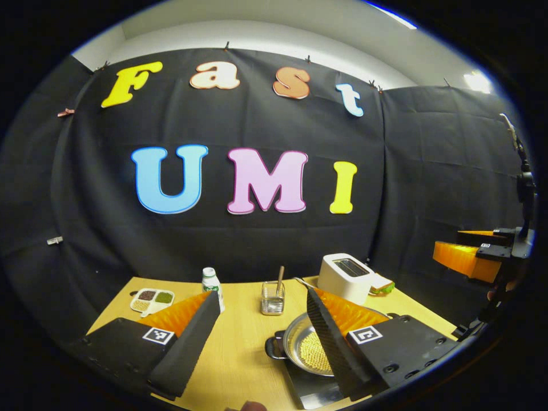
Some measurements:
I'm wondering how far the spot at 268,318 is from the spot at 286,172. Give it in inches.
About 27.0 inches
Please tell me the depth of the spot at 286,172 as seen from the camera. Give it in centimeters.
About 83.2 centimeters
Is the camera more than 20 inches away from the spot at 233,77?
Yes
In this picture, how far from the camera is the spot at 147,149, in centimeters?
About 61.8 centimeters
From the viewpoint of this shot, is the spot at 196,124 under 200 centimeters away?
Yes
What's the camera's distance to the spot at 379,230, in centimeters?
About 102.8 centimeters
